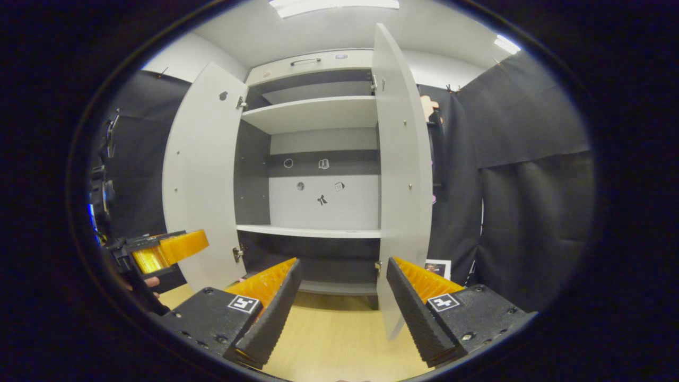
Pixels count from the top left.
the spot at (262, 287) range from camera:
0.091m
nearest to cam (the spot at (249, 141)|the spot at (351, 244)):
The spot at (249, 141)
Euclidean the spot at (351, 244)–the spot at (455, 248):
0.764m
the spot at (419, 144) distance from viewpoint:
0.174m
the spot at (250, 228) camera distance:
0.498m
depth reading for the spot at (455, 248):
0.903m
